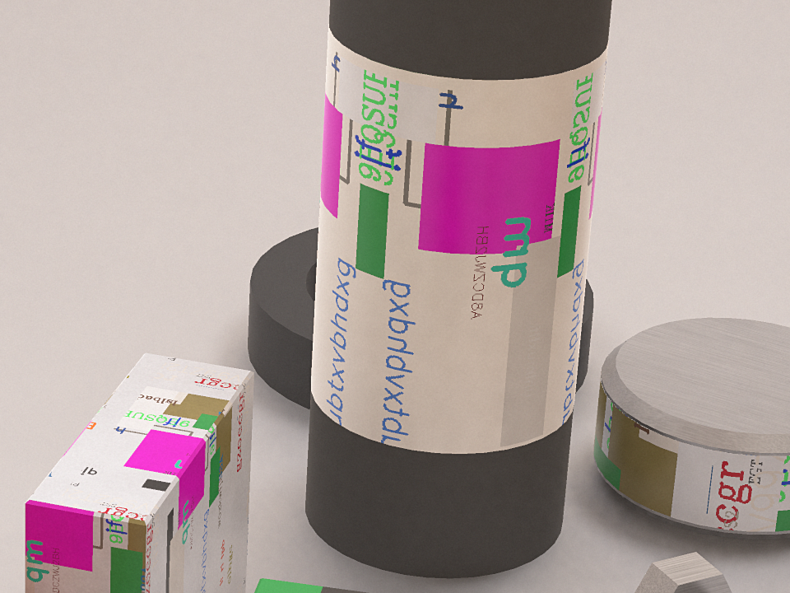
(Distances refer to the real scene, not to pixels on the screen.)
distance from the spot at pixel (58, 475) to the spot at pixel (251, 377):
0.07 metres.
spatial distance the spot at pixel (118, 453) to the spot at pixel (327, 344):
0.10 metres.
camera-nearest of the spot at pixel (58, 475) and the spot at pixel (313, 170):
The spot at pixel (58, 475).
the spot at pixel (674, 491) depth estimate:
0.81 metres.
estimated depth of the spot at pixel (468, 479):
0.77 metres.
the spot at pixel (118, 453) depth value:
0.69 metres.
